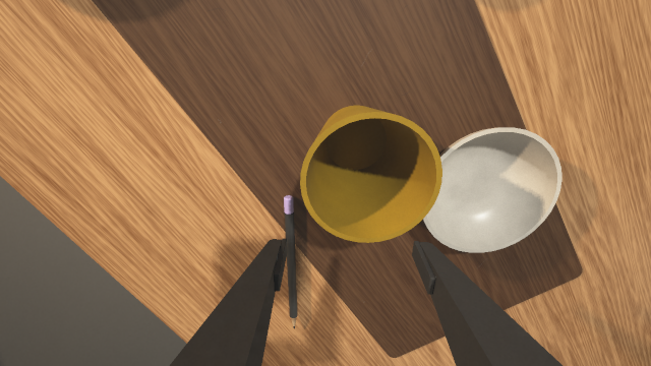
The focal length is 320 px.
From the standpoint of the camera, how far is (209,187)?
9.96 inches

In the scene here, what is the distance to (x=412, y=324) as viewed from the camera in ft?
1.032

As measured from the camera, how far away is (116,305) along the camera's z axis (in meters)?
1.498

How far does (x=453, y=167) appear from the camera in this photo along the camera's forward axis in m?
0.243

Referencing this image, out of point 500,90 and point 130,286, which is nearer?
point 500,90

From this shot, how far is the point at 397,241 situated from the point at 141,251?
0.732ft

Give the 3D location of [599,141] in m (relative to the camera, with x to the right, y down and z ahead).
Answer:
(0.210, -0.032, 0.243)

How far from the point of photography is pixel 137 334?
1.577 m

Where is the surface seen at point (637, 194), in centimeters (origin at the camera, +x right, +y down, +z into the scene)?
(25.8, 1.0, 26.2)

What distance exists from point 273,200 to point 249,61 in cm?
10.6

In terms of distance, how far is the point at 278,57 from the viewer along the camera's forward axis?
21.3 cm

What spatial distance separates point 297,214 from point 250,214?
0.128 ft

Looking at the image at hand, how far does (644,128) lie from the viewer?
0.785ft

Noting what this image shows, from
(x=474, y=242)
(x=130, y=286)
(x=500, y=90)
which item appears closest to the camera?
(x=500, y=90)

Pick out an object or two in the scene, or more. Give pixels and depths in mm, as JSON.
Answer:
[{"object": "cup", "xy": [370, 175], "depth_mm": 231}, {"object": "bowl", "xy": [494, 189], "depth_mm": 251}, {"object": "pen", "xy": [291, 257], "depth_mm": 270}]

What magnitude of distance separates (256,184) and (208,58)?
96 mm

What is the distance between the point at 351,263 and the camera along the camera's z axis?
28.3cm

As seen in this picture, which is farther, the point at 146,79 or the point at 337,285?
the point at 337,285
